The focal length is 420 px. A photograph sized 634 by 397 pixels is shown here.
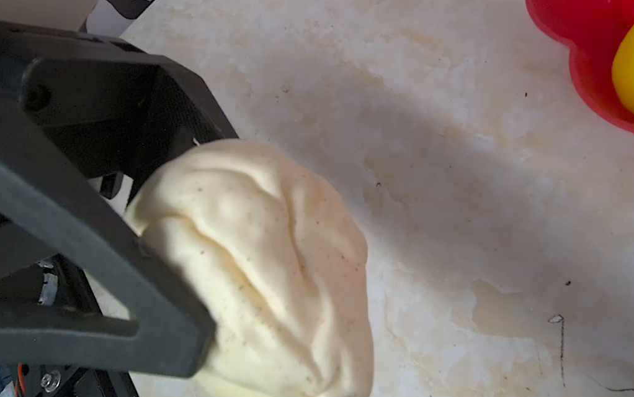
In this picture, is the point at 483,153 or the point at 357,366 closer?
the point at 357,366

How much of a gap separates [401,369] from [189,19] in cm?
44.2

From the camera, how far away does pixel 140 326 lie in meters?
0.097

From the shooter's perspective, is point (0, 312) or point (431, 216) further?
point (431, 216)

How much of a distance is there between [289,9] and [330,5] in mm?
48

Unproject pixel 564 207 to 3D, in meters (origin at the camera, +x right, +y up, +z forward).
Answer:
(0.153, -0.005, 0.243)

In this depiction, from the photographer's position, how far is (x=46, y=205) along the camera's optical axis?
3.57 inches

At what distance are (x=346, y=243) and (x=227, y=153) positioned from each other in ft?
0.128

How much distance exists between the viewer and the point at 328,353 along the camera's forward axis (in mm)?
95

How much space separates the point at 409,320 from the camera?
10.10 inches

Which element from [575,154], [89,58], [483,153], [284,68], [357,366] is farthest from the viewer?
[284,68]

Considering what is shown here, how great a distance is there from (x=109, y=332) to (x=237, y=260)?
0.110 feet

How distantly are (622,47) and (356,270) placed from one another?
0.209m

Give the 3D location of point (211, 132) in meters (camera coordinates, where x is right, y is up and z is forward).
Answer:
(-0.038, 0.022, 0.161)

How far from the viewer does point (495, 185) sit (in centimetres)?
26.9

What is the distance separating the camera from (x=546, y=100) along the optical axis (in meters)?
0.278

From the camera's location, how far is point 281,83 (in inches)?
15.80

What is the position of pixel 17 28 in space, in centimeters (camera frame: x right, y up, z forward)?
(-8.3, 4.4, 12.8)

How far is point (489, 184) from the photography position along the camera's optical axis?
0.271 m

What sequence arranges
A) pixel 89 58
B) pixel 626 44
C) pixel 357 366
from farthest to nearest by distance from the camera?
1. pixel 626 44
2. pixel 89 58
3. pixel 357 366

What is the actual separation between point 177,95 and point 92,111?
0.100 feet

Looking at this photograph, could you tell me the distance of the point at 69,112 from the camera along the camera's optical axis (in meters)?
0.136
